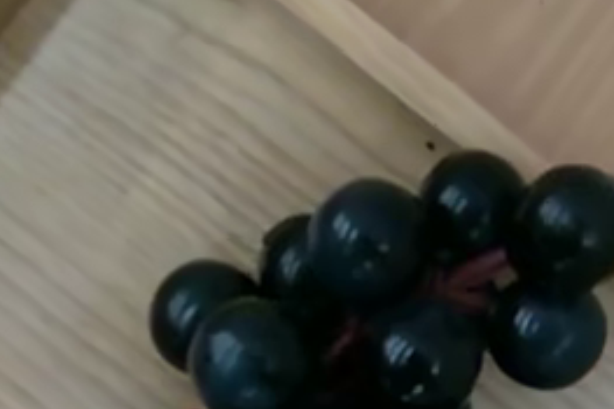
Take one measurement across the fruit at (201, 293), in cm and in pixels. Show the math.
Actual size: about 1.9 cm
Opposite edges: (155, 343), (228, 265)
Apparent size = sqrt((228 - 155)^2 + (343 - 265)^2) = 107 px
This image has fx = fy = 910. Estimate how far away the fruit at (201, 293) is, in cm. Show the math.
Depth = focal length * actual size / apparent size = 910 * 1.9 / 107 = 16.2 cm
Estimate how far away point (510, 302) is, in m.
0.153
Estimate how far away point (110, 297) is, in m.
0.181
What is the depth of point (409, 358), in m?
0.144
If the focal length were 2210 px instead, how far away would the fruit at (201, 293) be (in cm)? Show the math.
Depth = focal length * actual size / apparent size = 2210 * 1.9 / 107 = 39.2 cm
